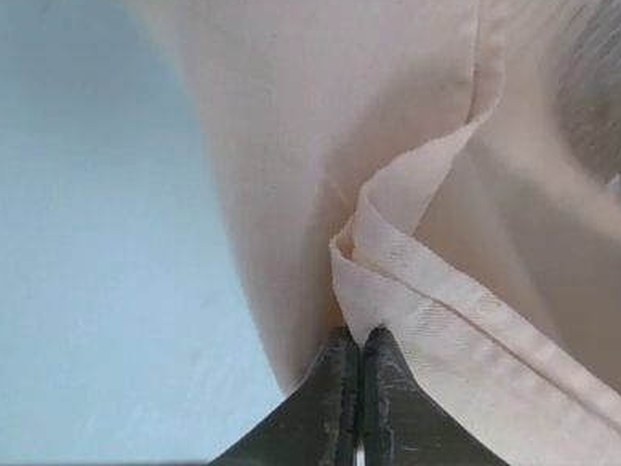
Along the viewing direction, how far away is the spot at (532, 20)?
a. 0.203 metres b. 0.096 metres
a. 0.203 metres
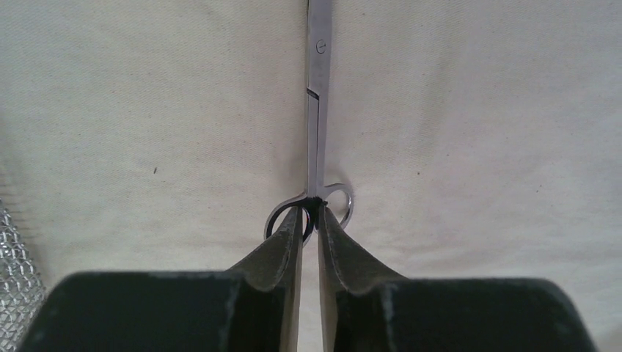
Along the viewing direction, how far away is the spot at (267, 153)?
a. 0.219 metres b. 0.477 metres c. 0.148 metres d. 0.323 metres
c. 0.148 metres
